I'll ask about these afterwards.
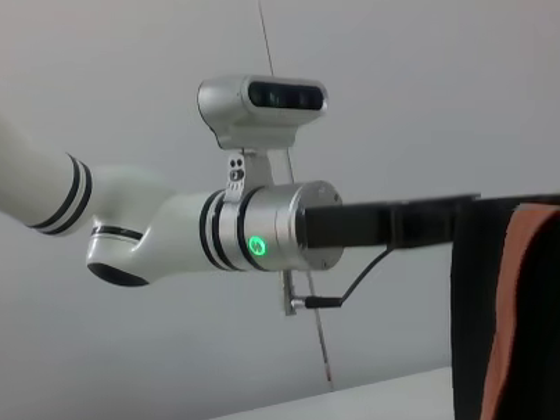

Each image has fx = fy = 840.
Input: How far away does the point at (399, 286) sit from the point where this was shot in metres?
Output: ~0.880 metres
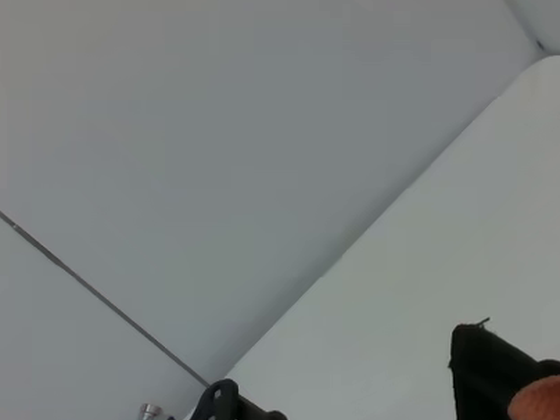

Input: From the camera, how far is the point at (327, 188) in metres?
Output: ~0.747 metres
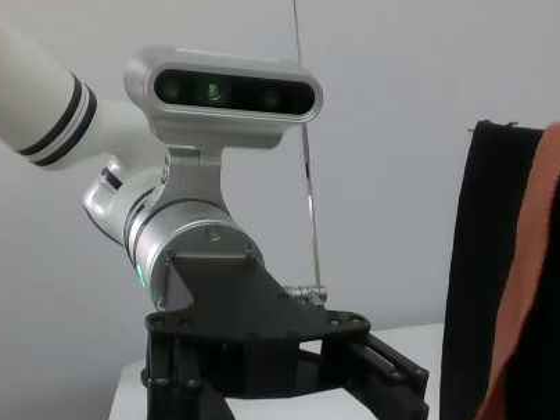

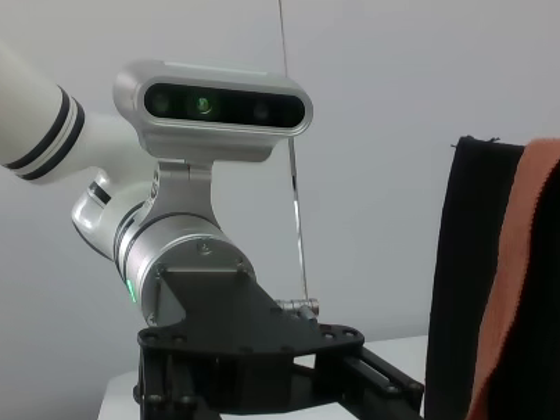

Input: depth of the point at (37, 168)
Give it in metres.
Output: ~0.505 metres
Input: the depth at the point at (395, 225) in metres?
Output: ~0.848 metres
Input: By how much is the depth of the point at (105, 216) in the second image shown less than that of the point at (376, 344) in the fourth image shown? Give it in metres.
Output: 0.158 metres
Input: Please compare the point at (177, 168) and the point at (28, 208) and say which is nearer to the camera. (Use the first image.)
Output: the point at (28, 208)
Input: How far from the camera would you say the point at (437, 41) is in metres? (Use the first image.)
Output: ~0.872 metres
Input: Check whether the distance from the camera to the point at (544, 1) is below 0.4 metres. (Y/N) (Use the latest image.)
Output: N
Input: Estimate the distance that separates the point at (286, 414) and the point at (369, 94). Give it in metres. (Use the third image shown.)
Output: ~0.337 metres
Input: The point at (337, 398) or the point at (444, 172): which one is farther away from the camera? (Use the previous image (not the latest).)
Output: the point at (444, 172)
